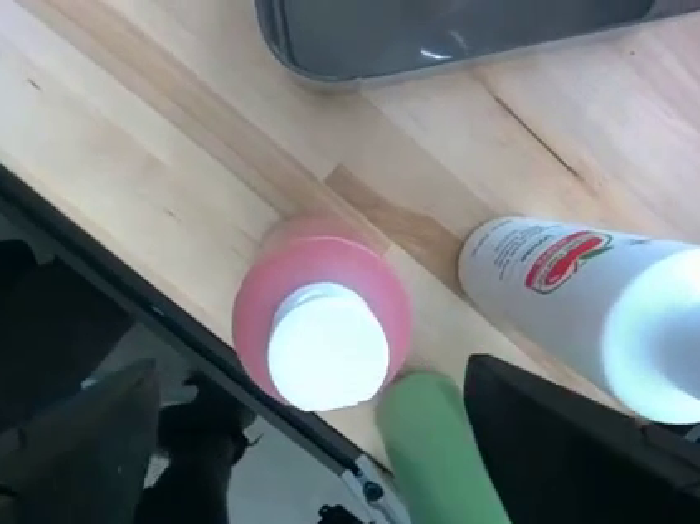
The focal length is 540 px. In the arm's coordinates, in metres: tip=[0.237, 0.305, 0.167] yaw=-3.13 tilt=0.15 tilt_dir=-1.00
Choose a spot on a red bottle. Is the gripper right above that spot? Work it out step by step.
Red bottle: pixel (317, 324)
Where the gripper would land: (327, 368)
Error right in the image ≈ -0.002 m
Error up in the image ≈ 0.011 m
Image right, in the arm's axes = (cos(yaw), sin(yaw)) = (cos(-3.13), sin(-3.13)) = (-1.000, -0.012)
Image up, in the arm's axes = (-sin(yaw), cos(yaw)) = (0.012, -1.000)
Move = error right × image right + error up × image up = -0.002 × (-1.000, -0.012) + 0.011 × (0.012, -1.000) = (0.002, -0.011) m
Goal = tip + move = (0.237, 0.305) + (0.002, -0.011) = (0.239, 0.294) m
Length of the move = √(0.002² + (-0.011)²) = 0.011 m
Lined up (within 0.02 m)? 0.011 < 0.02, so yes
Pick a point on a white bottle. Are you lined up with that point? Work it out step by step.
White bottle: pixel (624, 324)
Where the gripper would land: (327, 368)
Error right in the image ≈ 0.079 m
Error up in the image ≈ 0.004 m
Image right, in the arm's axes = (cos(yaw), sin(yaw)) = (cos(-3.13), sin(-3.13)) = (-1.000, -0.012)
Image up, in the arm's axes = (-sin(yaw), cos(yaw)) = (0.012, -1.000)
Move = error right × image right + error up × image up = 0.079 × (-1.000, -0.012) + 0.004 × (0.012, -1.000) = (-0.079, -0.005) m
Goal = tip + move = (0.237, 0.305) + (-0.079, -0.005) = (0.158, 0.300) m
Length of the move = √((-0.079)² + (-0.005)²) = 0.079 m
Lined up (within 0.02 m)? 0.079 ≥ 0.02, so no
